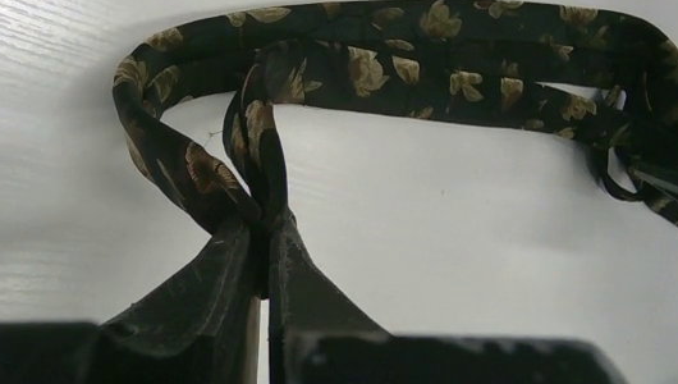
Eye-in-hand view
distant one of the spot at (540, 301), the spot at (145, 158)	The spot at (540, 301)
nearer item, the spot at (412, 287) vs the spot at (316, 257)	The spot at (316, 257)
Euclidean the spot at (370, 114)–the spot at (316, 257)	81 millimeters
farther from viewpoint the spot at (370, 114) vs the spot at (110, 209)	The spot at (370, 114)
